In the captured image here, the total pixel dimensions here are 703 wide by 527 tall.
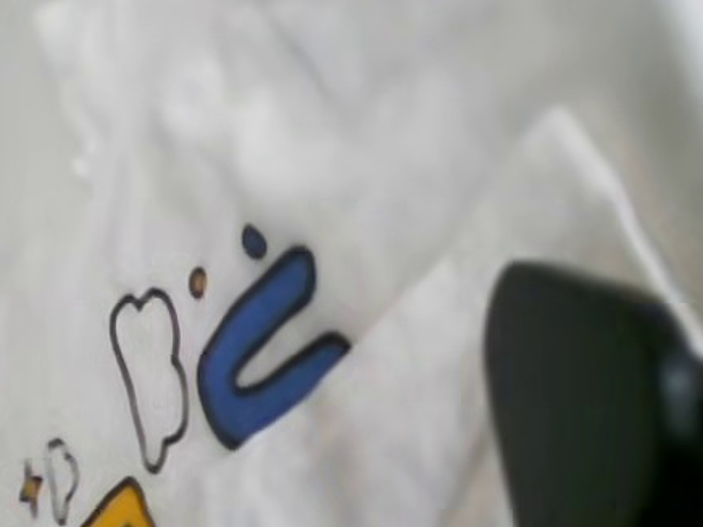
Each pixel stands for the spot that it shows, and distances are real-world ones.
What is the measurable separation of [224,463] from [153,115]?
13.0 cm

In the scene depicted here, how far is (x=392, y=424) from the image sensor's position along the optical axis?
218mm

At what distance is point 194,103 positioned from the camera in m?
0.299

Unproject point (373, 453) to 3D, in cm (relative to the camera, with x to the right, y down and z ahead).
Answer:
(0.5, 4.8, 22.2)

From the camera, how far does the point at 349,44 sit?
243mm

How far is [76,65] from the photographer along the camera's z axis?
14.67 inches

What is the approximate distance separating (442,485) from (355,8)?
124 mm

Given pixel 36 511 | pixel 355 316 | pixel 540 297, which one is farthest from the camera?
pixel 36 511

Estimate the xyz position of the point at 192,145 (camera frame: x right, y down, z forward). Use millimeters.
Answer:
(-54, -39, 299)

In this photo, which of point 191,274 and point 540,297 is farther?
point 191,274

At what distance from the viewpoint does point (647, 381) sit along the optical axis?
0.076 meters

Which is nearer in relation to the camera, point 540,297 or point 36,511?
point 540,297

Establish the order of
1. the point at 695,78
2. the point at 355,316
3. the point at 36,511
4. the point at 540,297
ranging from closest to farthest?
the point at 540,297, the point at 695,78, the point at 355,316, the point at 36,511

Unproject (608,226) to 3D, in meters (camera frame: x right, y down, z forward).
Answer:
(0.047, -0.006, 0.178)

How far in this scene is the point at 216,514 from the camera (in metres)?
0.272

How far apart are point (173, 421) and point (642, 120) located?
7.30 inches

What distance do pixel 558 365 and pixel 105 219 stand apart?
285 millimetres

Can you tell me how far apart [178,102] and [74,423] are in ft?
0.482

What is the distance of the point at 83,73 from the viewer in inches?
14.44

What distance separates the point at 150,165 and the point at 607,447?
26.3cm

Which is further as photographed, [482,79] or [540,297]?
[482,79]

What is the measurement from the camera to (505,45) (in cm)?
20.4

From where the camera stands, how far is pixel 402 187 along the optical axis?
224mm
